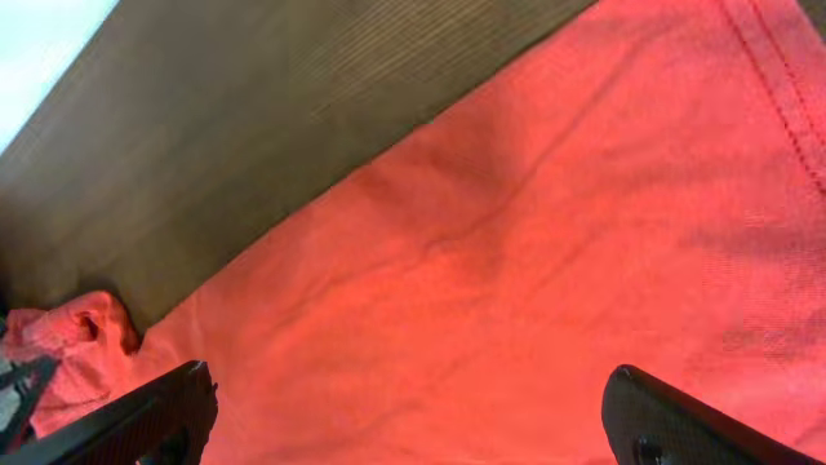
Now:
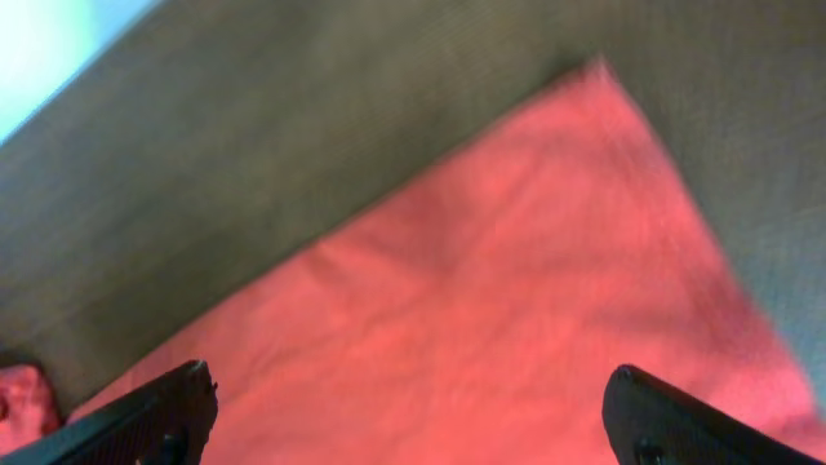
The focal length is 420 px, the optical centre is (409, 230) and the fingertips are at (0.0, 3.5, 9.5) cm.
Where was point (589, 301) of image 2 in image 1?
[686, 217]
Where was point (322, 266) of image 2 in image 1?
[377, 186]
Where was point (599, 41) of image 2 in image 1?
out of view
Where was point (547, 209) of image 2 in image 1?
[639, 105]
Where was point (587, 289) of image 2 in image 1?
[685, 203]
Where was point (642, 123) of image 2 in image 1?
out of view
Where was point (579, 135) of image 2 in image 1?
[685, 11]
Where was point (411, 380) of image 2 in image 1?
[471, 305]
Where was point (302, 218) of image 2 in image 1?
[358, 135]
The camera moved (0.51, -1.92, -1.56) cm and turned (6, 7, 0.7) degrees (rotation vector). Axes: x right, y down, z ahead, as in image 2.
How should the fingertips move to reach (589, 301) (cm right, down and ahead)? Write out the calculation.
Same point in image 1: (686, 217)
Lens distortion: small
Without the rotation = (686, 217) rotated by (-6, -7, -0.7) degrees = (618, 258)
Parallax in y = 258 - 301 = -43 px
Pixels from centre = 258 - 230 = 28 px
Depth = (focal length * move down - pixels from centre * move ahead) / parallax = (420 * (-1.92) - 28 * (-1.56)) / (-43) = (-806.4 - (-43.68)) / (-43) = -762.72 / (-43) = 17.7 cm
Right of the camera = (x - centre x) * depth / focal length = (589 - 409) * 17.7 / 420 = 7.6 cm
Down from the camera = (y - centre y) * depth / focal length = (301 - 230) * 17.7 / 420 = 3.0 cm
From the fingertips = (right, down, depth) - fingertips = (7.6, 3.0, 17.7) - (0.0, 3.5, 9.5) = (7.6, -0.5, 8.2) cm
Is that point where the fingertips would close? no
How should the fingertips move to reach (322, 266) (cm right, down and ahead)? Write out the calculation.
Same point in image 1: (377, 186)
Lens distortion: small
Without the rotation = (377, 186) rotated by (-6, -7, -0.7) degrees = (325, 231)
Parallax in y = 231 - 266 = -35 px
Pixels from centre = 231 - 230 = 1 px
Depth = (focal length * move down - pixels from centre * move ahead) / parallax = (420 * (-1.92) - 1 * (-1.56)) / (-35) = (-806.4 - (-1.56)) / (-35) = -804.84 / (-35) = 23.0 cm
Right of the camera = (x - centre x) * depth / focal length = (322 - 409) * 23.0 / 420 = -4.8 cm
Down from the camera = (y - centre y) * depth / focal length = (266 - 230) * 23.0 / 420 = 2.0 cm
From the fingertips = (right, down, depth) - fingertips = (-4.8, 2.0, 23.0) - (0.0, 3.5, 9.5) = (-4.8, -1.5, 13.5) cm
Is that point where the fingertips would close? no
